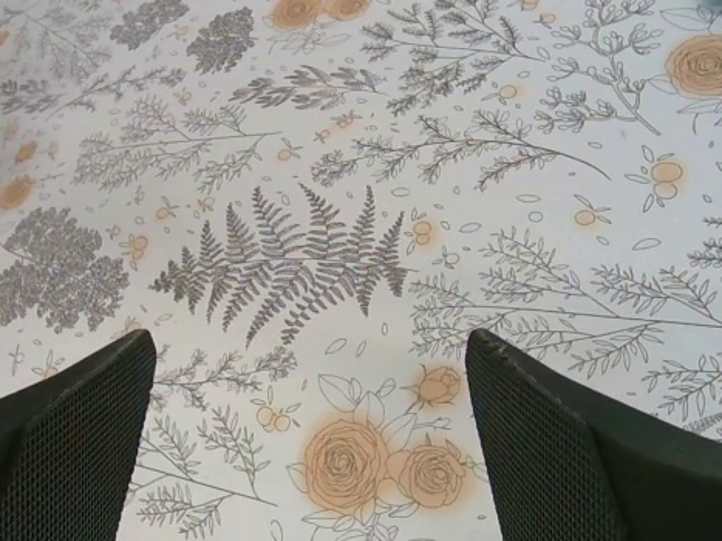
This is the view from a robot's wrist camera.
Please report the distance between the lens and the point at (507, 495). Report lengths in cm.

12.1 cm

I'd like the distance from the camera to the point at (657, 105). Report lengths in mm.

309 mm

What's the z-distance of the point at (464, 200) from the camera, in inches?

12.6 in

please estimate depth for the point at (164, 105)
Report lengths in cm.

42.6 cm

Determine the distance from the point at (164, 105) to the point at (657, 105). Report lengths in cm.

31.2 cm

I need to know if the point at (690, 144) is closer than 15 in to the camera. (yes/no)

Yes

